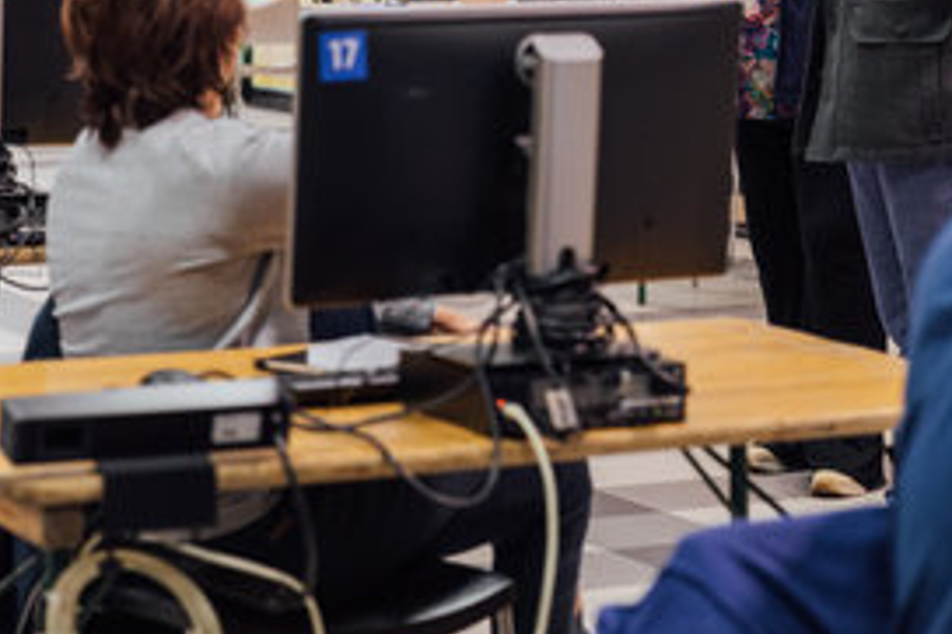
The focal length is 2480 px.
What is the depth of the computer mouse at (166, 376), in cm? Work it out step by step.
Endpoints: (139, 381), (200, 376)
Real size ≈ 6.6 cm
Size in the image = sqrt((200 - 139)^2 + (381 - 376)^2) = 61 px
Distance = focal length * real size / size in the image = 2480 * 6.6 / 61 = 268.3 cm
